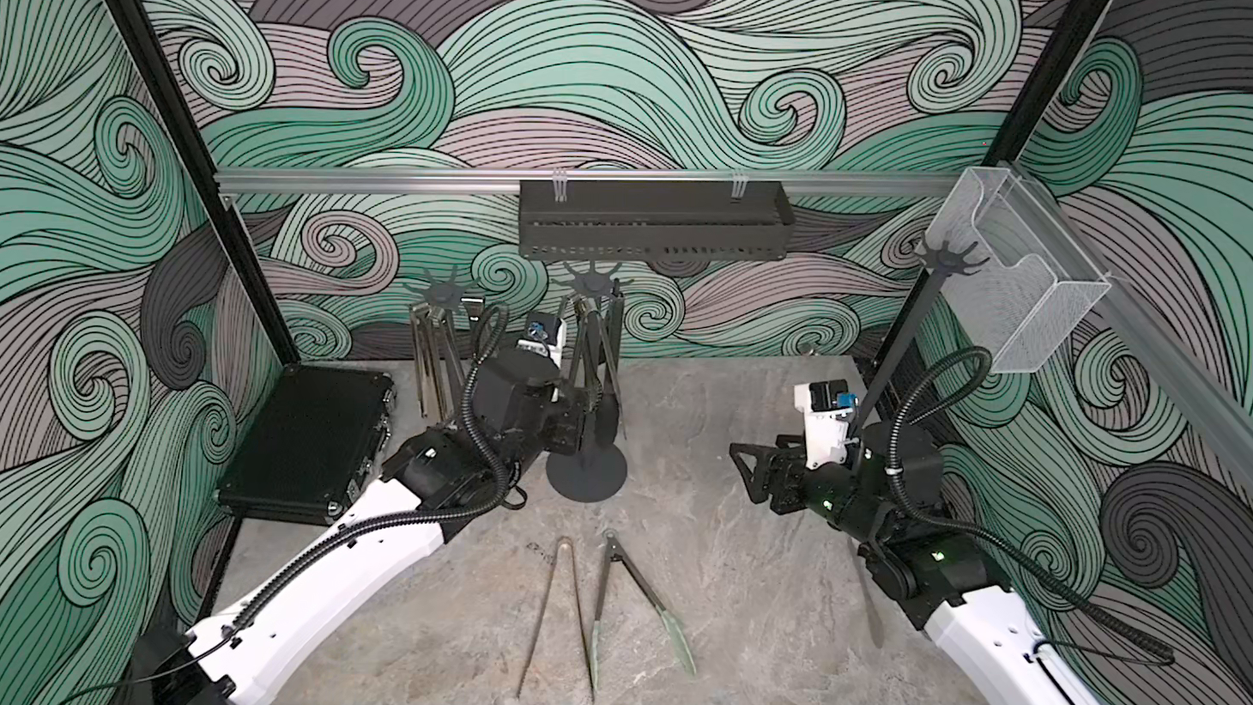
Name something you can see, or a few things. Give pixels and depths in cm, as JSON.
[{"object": "steel tongs", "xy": [428, 318], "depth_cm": 73.3}, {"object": "black tipped tongs", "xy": [608, 408], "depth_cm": 86.5}, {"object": "aluminium rail", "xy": [232, 185], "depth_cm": 96.5}, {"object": "green tipped tongs", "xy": [612, 549], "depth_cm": 96.0}]
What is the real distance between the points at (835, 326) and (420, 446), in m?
0.984
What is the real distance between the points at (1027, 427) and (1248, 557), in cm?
31.7
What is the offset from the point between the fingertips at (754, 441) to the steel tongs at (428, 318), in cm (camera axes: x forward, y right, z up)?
-2.7, -39.2, 14.6
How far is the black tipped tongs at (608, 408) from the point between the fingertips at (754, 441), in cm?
20.4
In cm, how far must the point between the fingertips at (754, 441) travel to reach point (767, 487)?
9.3
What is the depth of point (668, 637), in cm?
88.4
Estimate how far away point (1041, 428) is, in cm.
88.7
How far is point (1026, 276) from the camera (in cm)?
78.6
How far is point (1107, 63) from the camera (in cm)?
77.2
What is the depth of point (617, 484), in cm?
105.4
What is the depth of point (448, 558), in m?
0.965
